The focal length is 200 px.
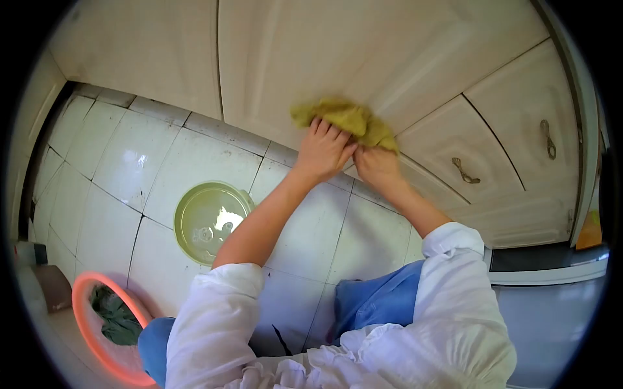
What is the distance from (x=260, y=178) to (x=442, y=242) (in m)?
0.483

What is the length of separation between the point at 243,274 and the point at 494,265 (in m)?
1.370

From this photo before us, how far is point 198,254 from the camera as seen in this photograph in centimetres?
41.9

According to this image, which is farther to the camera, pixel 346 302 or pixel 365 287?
pixel 346 302

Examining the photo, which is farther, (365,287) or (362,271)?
(362,271)

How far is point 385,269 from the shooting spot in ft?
2.072

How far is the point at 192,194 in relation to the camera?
1.382 ft

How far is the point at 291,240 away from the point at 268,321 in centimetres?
25.7

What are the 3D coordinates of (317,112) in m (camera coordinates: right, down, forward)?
(0.011, -0.140, 0.303)

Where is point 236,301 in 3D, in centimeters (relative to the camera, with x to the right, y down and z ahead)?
(-9.4, 13.2, 21.8)

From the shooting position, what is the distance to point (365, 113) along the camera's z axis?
0.292 m

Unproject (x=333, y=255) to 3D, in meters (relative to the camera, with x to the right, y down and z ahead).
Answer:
(0.072, 0.175, 0.595)

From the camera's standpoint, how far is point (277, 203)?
0.307 meters

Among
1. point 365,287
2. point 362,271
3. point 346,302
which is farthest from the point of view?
point 362,271

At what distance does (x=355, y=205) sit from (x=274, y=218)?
391 millimetres

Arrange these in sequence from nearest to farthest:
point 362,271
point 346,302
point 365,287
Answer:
point 365,287 → point 346,302 → point 362,271

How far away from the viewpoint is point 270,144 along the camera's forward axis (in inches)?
23.06

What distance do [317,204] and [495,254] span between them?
1.190 m

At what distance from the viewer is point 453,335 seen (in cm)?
11.7

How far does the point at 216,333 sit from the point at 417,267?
309mm

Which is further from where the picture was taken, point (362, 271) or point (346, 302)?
point (362, 271)

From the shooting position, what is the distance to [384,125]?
0.308m

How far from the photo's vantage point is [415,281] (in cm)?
26.0
